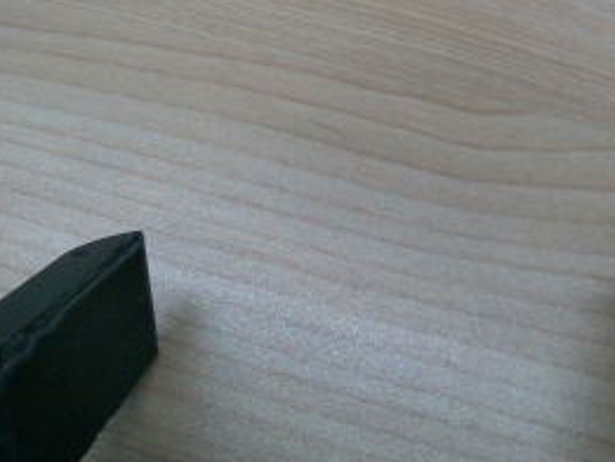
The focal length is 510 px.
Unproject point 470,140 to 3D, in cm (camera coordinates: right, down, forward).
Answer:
(3.7, -2.1, 11.2)

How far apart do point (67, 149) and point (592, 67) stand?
12.6 centimetres

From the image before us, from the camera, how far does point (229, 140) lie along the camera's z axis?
0.118m

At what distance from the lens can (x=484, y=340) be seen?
0.309 feet

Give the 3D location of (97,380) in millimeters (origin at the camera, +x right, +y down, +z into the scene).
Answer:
(-27, 19, 69)

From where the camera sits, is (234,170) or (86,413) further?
(234,170)

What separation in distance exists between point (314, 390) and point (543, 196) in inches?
2.43

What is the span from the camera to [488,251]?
101mm

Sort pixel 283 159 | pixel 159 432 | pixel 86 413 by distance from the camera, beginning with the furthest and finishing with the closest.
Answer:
pixel 283 159, pixel 159 432, pixel 86 413

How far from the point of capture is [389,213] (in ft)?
0.350

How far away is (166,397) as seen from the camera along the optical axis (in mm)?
96

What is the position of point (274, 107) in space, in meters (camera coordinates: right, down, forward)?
(-0.007, -0.029, 0.120)

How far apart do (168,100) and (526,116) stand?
84 mm

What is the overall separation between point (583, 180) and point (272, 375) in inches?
3.02

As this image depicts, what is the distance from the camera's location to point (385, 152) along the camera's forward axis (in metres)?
0.113

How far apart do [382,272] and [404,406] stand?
0.026 m

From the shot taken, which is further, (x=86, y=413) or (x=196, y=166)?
(x=196, y=166)

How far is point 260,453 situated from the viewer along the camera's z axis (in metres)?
0.091

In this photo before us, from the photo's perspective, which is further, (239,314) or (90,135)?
(90,135)

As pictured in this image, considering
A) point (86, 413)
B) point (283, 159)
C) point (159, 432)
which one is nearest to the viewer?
point (86, 413)

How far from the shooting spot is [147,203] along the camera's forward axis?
0.113m

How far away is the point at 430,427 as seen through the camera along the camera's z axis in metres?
0.089

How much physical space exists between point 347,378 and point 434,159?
1.98 inches
